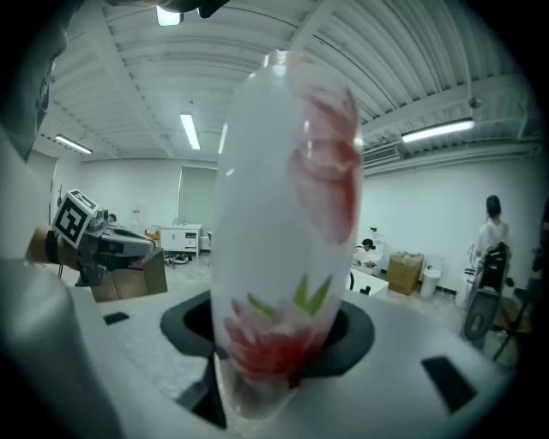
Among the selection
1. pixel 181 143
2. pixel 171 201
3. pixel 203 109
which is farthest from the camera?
pixel 171 201

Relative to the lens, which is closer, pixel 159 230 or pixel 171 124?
pixel 171 124

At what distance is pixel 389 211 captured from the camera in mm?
2396

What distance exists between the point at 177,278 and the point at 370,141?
4393 millimetres

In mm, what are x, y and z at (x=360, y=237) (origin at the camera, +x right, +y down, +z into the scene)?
(2419, 475, 3108)

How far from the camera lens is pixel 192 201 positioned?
316.5cm

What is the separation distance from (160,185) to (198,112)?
7.472 ft

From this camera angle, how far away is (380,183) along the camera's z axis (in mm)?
2600

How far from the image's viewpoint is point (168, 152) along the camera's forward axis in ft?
7.693

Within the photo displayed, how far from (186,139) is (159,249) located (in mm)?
2440

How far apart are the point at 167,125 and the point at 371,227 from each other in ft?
16.497

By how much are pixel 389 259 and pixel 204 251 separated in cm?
474.3

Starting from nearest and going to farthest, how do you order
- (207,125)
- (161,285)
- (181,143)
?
1. (161,285)
2. (207,125)
3. (181,143)

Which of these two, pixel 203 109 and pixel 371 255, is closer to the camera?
pixel 203 109

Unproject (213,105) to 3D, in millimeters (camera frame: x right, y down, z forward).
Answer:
(-875, -1705, 1435)

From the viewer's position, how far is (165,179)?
276.5 centimetres

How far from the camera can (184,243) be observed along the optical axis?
109.09 inches

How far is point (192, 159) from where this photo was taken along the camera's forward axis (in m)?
2.855

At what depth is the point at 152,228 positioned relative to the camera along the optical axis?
255.4cm

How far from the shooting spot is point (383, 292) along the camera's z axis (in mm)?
953

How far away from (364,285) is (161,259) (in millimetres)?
2246

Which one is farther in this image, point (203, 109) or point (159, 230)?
point (159, 230)

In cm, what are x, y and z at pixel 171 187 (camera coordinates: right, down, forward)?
(-268.6, -86.3, 286.3)
